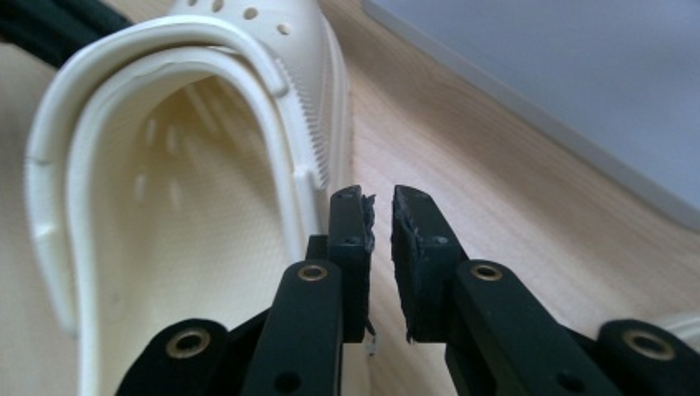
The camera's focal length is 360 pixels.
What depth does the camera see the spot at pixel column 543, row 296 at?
5.6 inches
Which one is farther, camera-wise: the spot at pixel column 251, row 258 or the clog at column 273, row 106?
the spot at pixel column 251, row 258
